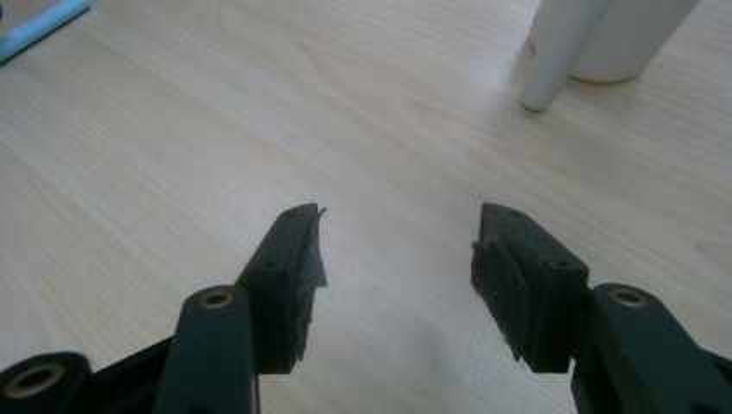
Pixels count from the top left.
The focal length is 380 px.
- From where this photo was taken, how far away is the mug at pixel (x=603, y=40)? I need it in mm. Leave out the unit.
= 192
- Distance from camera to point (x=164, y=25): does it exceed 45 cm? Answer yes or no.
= no
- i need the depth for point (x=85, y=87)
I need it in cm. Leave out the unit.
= 21.9
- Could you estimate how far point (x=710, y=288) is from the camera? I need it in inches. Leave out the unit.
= 6.0
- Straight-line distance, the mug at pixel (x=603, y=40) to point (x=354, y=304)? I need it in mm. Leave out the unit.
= 183
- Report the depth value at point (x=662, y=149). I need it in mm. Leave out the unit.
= 191
